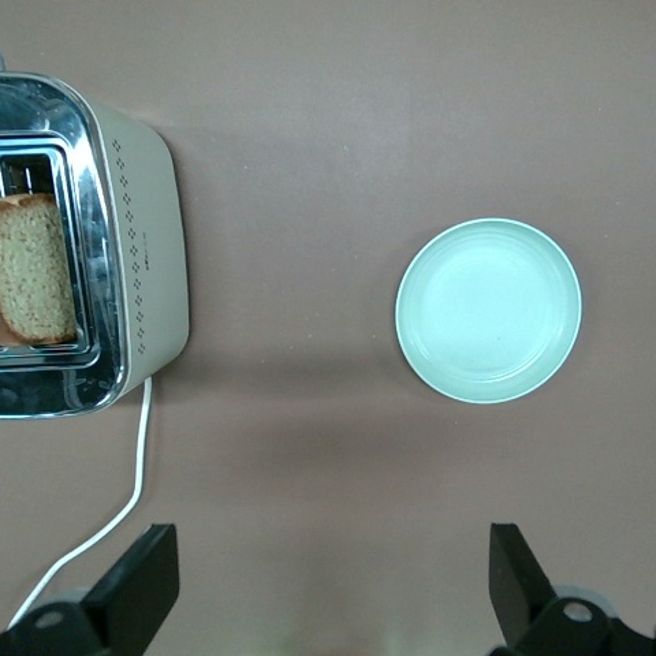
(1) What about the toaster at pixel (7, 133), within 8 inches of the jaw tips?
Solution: no
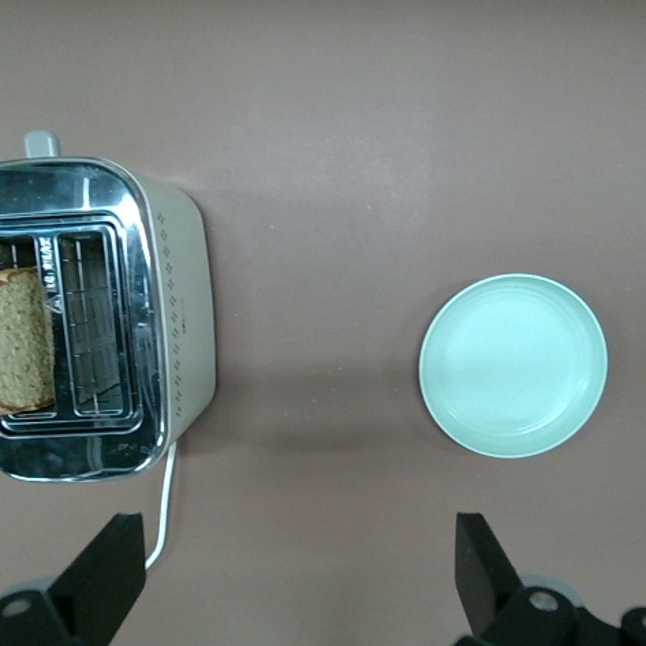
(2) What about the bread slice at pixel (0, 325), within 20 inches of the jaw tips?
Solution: yes
